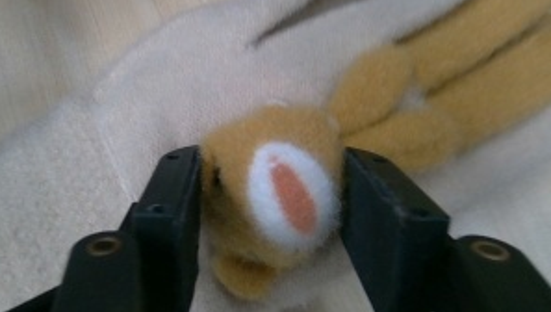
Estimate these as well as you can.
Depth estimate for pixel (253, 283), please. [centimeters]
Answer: 8.8 cm.
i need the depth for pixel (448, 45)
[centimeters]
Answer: 10.7 cm.
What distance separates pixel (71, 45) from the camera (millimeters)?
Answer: 161 mm.
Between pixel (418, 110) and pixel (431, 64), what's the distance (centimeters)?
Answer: 1.4 cm.
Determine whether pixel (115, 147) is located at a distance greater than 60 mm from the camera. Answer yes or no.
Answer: Yes.
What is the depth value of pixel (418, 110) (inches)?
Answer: 4.0 in.
